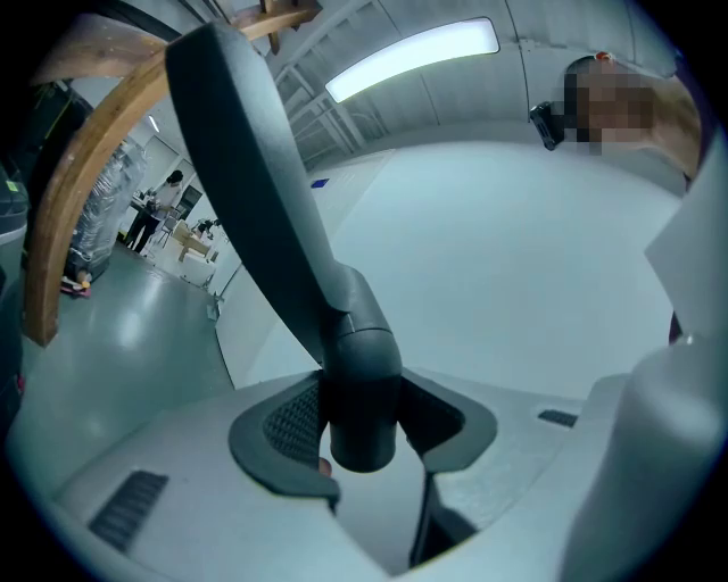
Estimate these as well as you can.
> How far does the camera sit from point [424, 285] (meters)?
Approx. 0.602 meters
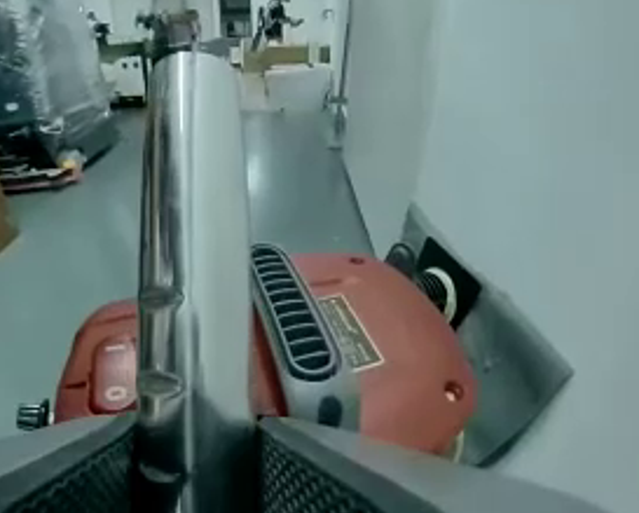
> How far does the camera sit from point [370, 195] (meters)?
Approx. 1.017 meters
